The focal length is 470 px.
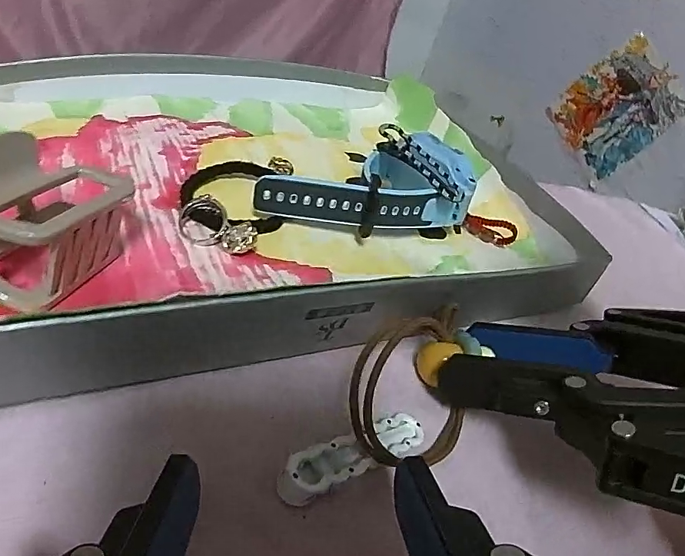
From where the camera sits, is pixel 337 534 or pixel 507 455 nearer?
pixel 337 534

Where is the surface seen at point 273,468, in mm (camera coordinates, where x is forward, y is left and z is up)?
(126, 19, -54)

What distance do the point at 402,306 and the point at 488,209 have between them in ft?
0.561

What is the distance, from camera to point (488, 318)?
204 millimetres

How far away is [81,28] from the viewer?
0.922m

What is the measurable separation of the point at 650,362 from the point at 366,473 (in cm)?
11.9

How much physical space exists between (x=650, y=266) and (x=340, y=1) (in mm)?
1135

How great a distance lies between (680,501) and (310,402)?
11.4 centimetres

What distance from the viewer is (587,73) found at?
1001mm

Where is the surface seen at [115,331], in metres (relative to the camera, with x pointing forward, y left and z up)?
(0.108, 0.056, -0.012)

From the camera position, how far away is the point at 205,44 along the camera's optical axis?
1.106m

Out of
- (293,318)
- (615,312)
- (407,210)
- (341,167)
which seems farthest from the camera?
(341,167)

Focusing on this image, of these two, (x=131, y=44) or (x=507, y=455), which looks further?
(x=131, y=44)

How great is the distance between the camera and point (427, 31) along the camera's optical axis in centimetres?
138.8

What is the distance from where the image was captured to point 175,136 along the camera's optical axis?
25.3 centimetres

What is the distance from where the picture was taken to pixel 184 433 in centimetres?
12.5

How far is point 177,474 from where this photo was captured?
0.310 feet

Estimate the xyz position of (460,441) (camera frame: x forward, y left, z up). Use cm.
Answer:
(15.6, -4.3, -5.6)

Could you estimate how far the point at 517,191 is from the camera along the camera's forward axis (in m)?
0.295

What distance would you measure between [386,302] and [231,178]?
122mm

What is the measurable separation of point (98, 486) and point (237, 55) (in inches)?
50.20

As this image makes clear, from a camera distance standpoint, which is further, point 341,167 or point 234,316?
point 341,167

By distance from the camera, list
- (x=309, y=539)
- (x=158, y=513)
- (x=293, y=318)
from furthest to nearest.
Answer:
(x=293, y=318) > (x=309, y=539) > (x=158, y=513)
